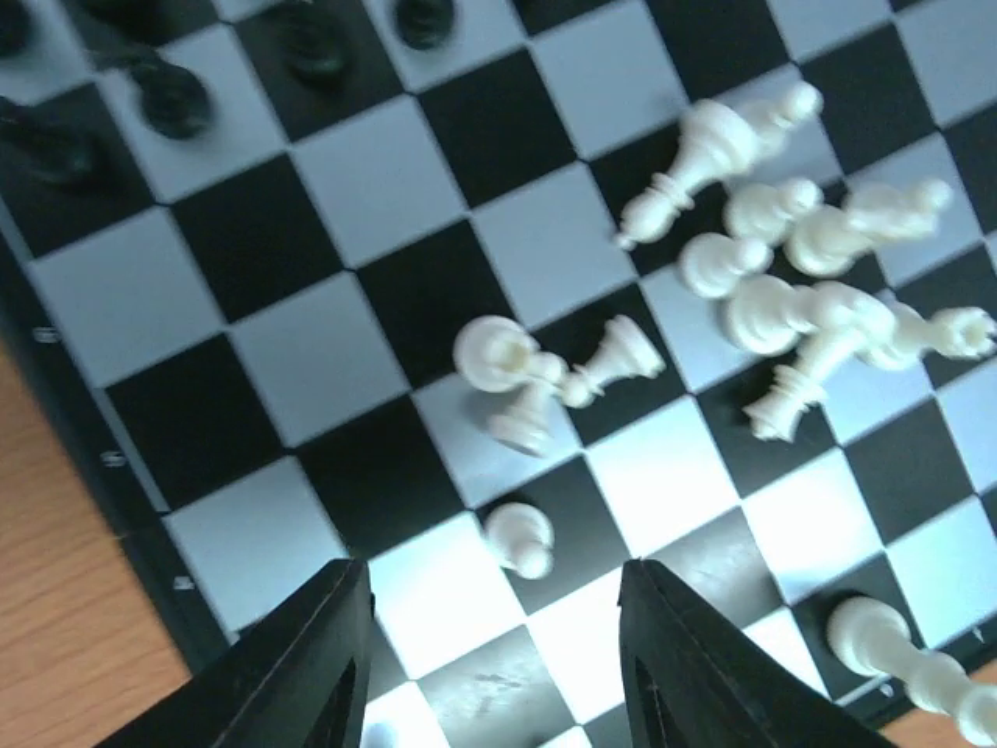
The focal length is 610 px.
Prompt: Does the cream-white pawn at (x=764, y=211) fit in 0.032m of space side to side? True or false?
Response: true

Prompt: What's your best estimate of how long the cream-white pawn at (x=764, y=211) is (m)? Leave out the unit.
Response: 0.023

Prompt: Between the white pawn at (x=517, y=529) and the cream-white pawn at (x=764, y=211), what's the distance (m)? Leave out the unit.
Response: 0.095

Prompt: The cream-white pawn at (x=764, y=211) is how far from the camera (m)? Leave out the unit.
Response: 0.144

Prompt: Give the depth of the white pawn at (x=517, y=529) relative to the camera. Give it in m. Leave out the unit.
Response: 0.143

